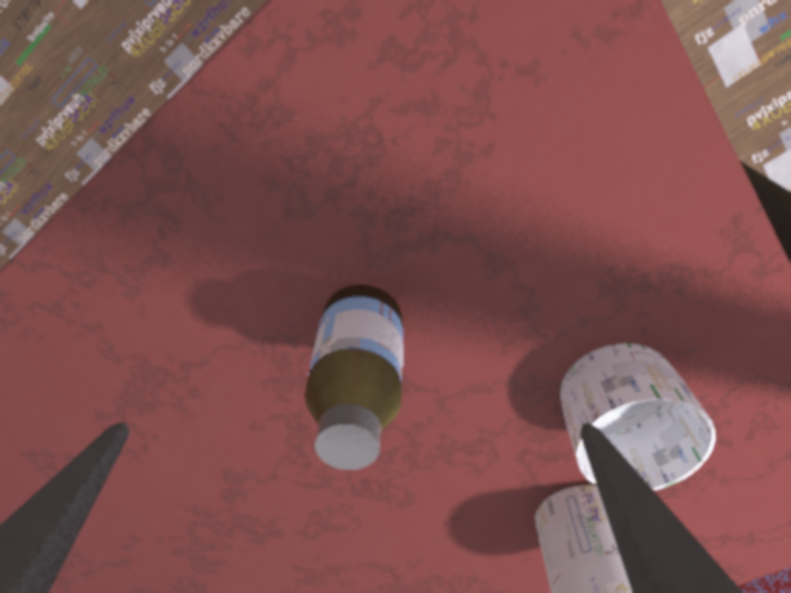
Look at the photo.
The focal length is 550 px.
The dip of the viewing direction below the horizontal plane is 58 degrees.
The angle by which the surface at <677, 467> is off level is 89 degrees.
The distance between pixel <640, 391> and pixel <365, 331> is 16.1 cm.
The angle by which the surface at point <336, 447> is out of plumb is 90 degrees.
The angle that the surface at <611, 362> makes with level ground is 85 degrees.
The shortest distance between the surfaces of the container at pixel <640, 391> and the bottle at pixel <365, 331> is 11.4 cm.
